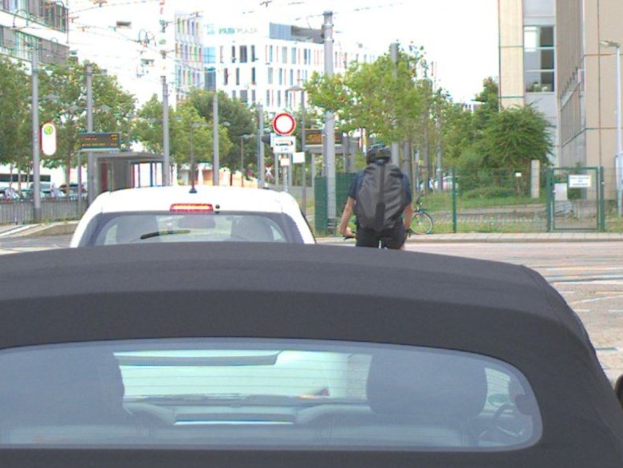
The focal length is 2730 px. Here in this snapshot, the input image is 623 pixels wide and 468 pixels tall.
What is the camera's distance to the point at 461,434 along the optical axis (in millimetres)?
5199

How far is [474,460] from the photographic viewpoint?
15.5ft

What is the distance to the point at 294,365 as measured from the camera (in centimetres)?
459

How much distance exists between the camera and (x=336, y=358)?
4.58 meters

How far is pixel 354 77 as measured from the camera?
77757 millimetres
